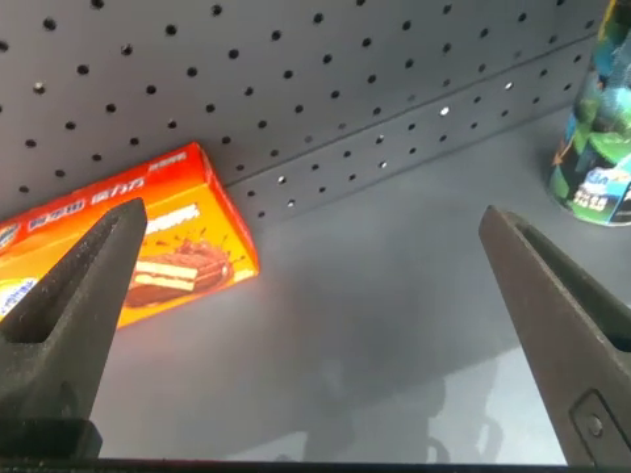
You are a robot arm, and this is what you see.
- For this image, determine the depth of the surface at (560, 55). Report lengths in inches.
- 12.2 in.
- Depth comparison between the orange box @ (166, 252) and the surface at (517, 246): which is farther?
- The orange box @ (166, 252).
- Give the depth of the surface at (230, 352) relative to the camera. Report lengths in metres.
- 0.279 m.
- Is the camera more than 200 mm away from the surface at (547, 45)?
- Yes.
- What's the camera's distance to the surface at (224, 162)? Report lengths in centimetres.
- 27.7 cm.
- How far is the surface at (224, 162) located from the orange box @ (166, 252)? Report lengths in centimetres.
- 6.9 cm.
